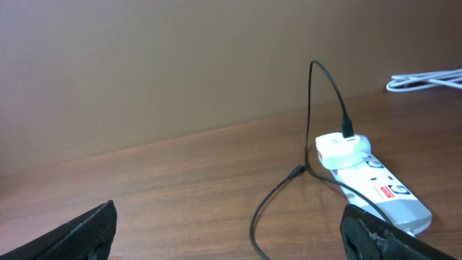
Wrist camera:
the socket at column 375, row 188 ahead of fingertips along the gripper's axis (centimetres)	16.2
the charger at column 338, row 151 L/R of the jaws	right
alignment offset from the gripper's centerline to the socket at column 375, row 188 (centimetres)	right 18.2 and down 11.6
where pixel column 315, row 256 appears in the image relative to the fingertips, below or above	below
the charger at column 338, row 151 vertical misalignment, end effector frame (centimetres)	down 9.2
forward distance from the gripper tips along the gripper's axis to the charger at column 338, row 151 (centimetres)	21.4
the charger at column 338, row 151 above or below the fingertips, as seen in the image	above
